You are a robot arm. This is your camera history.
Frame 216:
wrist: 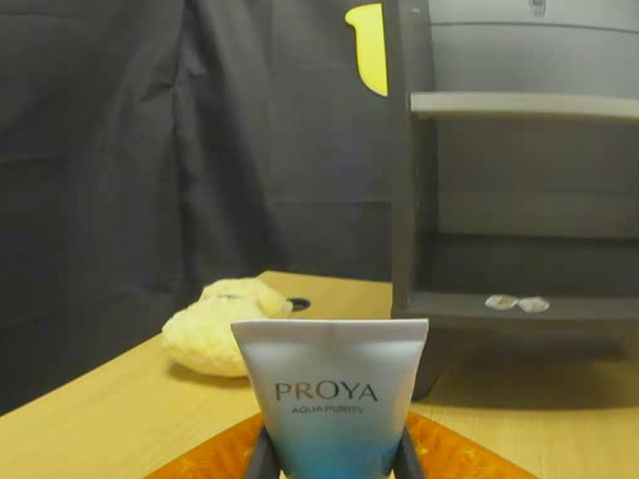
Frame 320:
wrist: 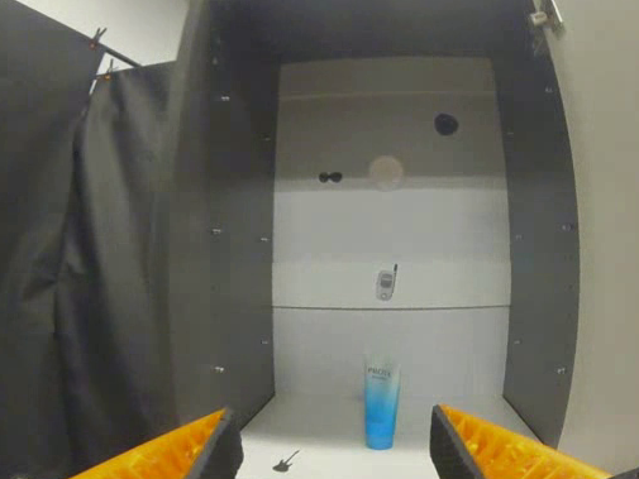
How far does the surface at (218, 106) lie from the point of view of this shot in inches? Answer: 16.5 inches
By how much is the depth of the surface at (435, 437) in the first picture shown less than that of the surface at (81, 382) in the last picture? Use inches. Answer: 31.2 inches
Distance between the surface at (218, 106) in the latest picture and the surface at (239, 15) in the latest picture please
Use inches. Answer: 4.7 inches
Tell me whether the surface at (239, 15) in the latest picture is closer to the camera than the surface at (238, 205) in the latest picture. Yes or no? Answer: yes
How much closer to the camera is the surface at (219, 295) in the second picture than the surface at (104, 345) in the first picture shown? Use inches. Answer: 16.3 inches
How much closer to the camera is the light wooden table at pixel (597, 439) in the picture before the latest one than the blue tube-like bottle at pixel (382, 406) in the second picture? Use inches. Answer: 4.9 inches
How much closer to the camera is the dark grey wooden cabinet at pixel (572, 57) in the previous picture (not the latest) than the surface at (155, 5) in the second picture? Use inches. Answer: 45.1 inches
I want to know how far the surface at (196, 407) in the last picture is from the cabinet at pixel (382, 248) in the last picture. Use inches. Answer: 13.8 inches
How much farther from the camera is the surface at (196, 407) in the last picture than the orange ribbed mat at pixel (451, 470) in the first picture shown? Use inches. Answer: 10.4 inches
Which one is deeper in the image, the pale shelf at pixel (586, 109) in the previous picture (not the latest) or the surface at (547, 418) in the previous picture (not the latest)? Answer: the surface at (547, 418) in the previous picture (not the latest)
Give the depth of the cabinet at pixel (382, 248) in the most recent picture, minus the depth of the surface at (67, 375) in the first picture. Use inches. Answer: -6.9 inches
